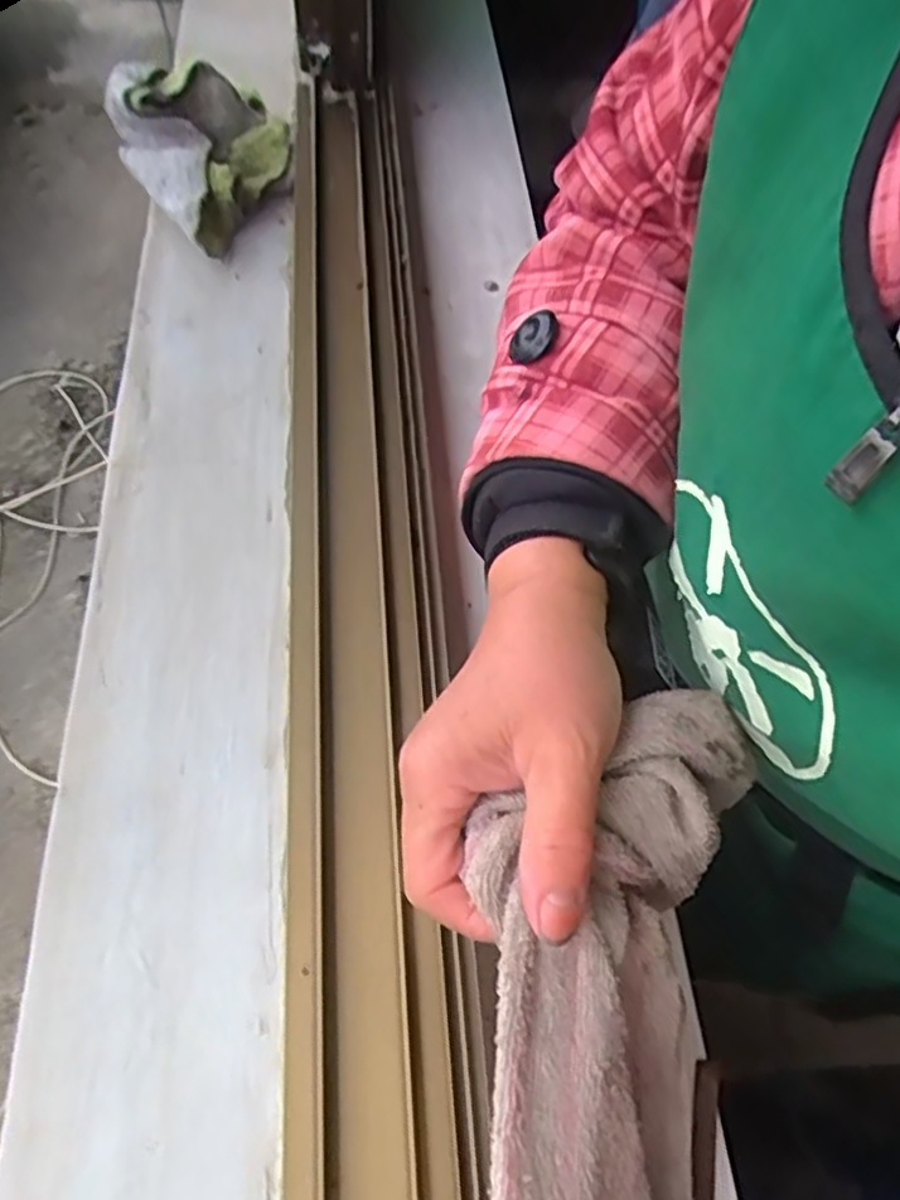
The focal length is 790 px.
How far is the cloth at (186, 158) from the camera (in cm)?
55.5
